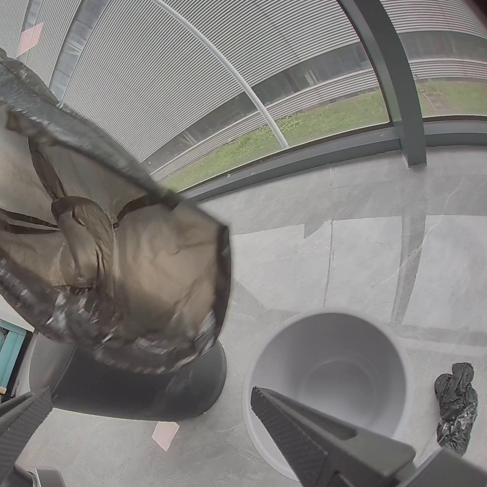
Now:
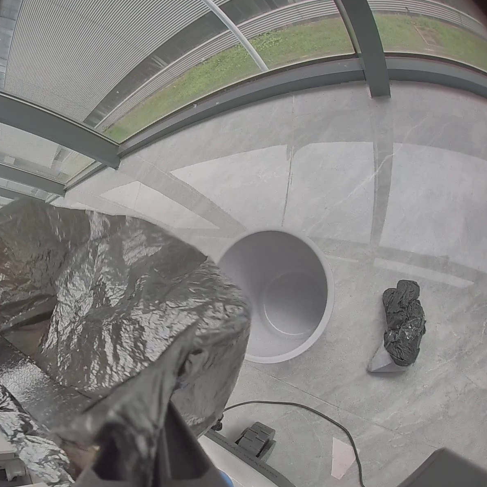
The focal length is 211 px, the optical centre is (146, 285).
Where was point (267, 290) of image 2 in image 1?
[307, 382]
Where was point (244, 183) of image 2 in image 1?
[280, 257]
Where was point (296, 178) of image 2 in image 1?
[338, 253]
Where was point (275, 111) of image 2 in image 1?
[312, 183]
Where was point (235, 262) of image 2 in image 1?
[281, 348]
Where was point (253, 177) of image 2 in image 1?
[290, 251]
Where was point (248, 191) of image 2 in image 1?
[284, 265]
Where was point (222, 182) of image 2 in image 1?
[254, 254]
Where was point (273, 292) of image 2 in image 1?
[313, 384]
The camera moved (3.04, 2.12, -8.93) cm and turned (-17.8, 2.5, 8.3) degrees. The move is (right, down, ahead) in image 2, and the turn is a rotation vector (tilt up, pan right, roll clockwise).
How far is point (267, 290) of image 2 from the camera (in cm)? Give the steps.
In image 1: (307, 382)
Lens distortion: too large to triangulate
Depth by eye ≈ 50.3 cm
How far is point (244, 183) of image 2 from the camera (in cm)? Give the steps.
In image 1: (280, 257)
Lens distortion: too large to triangulate
Depth by eye ≈ 62.1 cm
